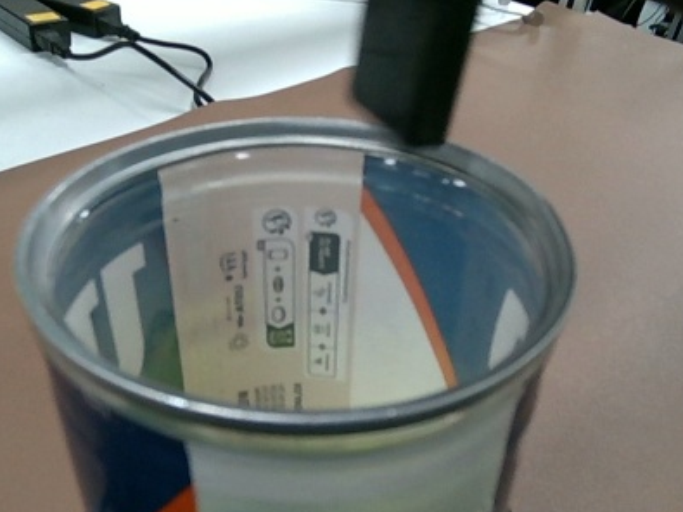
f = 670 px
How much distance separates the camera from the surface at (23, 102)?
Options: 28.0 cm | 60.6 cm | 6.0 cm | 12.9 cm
60.6 cm
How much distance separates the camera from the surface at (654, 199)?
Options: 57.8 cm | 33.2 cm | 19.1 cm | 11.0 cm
57.8 cm
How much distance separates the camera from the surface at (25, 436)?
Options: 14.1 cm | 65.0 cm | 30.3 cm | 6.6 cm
30.3 cm
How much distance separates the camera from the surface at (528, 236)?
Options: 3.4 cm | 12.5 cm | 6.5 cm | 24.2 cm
12.5 cm
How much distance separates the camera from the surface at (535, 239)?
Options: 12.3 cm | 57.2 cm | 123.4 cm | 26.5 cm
12.3 cm
